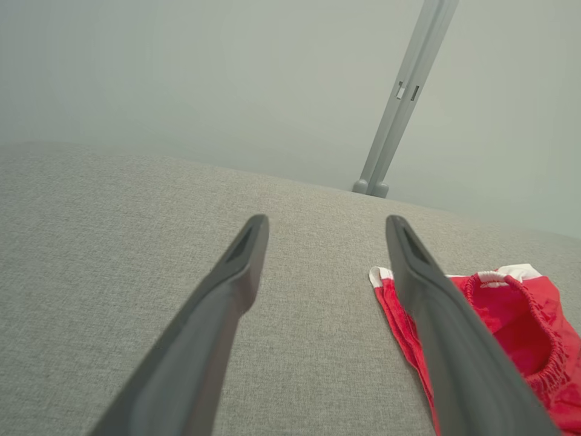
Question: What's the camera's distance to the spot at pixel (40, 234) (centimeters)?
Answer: 24.9 centimeters

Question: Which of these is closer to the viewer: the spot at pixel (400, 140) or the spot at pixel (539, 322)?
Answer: the spot at pixel (539, 322)

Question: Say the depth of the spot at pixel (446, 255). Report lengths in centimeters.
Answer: 32.8 centimeters

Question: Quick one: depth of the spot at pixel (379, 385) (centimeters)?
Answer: 19.6 centimeters

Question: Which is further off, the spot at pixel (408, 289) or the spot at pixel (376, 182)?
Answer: the spot at pixel (376, 182)

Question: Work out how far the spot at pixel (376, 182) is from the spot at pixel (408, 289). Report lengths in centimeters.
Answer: 68.6 centimeters

